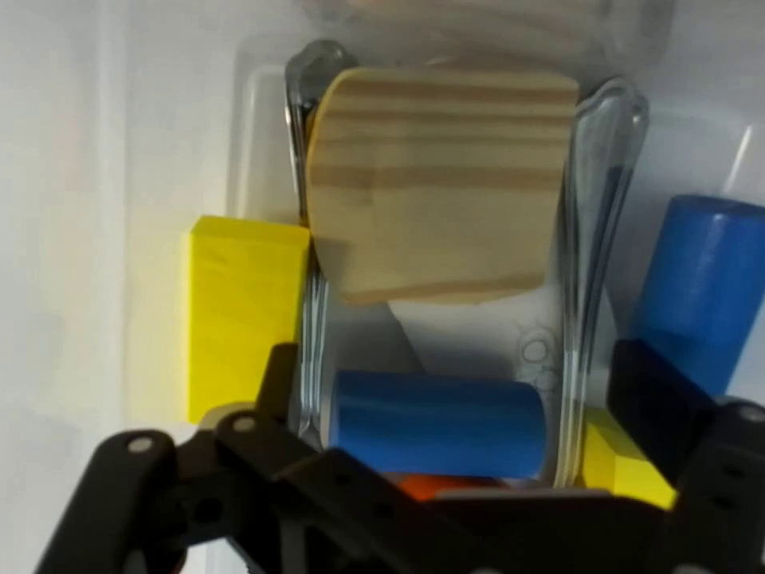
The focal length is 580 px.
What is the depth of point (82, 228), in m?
0.168
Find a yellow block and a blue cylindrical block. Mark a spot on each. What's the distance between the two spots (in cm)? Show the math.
Yellow block: pixel (245, 312), depth ≈ 15.5 cm
Blue cylindrical block: pixel (437, 422), depth ≈ 16.6 cm
Gap in the image plane ≈ 6.1 cm
Depth gap = 16.6 − 15.5 = 1.1 cm
Straight-line distance = √(gap in the image plane² + depth gap²) = √(6.1² + 1.1²) = 6.2 cm
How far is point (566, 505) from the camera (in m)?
0.094
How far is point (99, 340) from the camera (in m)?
0.182
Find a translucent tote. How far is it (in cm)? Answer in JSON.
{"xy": [35, 239], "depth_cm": 16.8}
